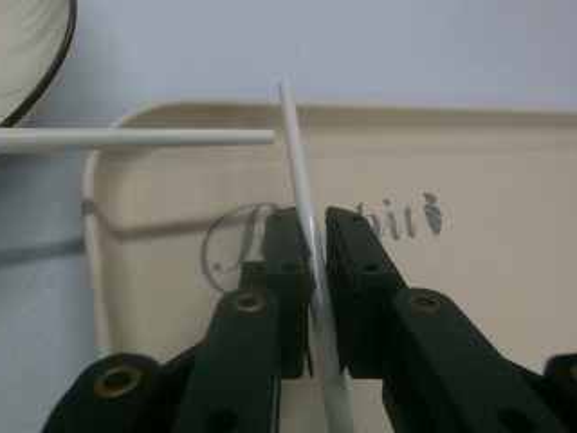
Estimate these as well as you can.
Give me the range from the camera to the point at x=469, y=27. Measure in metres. Depth: 0.275 m.
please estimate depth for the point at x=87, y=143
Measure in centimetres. Its depth is about 7.5 cm.
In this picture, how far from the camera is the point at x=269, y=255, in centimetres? About 8.1 cm.
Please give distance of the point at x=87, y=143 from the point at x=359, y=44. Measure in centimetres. Approximately 17.8 cm.
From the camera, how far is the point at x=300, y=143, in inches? 4.4 in or so.
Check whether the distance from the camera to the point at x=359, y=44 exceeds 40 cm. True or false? False.
